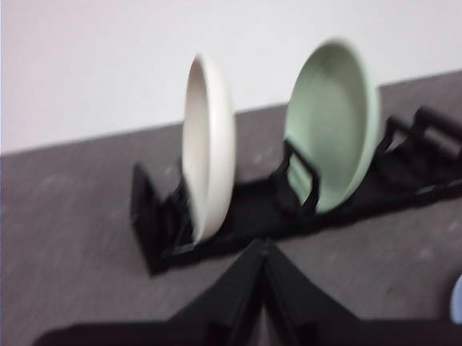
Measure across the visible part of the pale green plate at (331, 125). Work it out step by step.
Real span: about 18.1 cm
Opposite edges: (332, 41), (332, 208)
Apparent span = 208 - 41 = 167 px
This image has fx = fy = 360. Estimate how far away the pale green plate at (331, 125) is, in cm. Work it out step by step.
Distance from the camera = focal length * real span / apparent span = 360 * 18.1 / 167 = 39.0 cm
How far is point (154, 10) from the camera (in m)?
0.63
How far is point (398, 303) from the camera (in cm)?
32.7
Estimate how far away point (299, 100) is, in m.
0.48
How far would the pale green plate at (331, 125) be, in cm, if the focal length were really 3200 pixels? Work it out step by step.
Distance from the camera = focal length * real span / apparent span = 3200 * 18.1 / 167 = 346.8 cm
